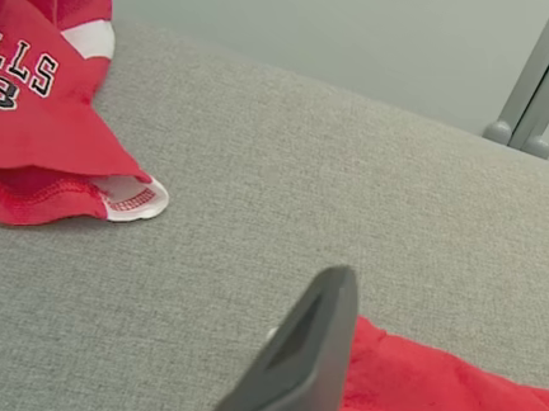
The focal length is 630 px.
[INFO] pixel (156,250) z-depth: 0.31 metres.
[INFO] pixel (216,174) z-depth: 0.36 metres.
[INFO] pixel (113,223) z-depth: 0.31 metres.
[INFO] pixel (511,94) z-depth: 0.83 metres.
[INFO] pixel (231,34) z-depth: 0.85 metres.
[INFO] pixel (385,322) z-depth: 0.30 metres.
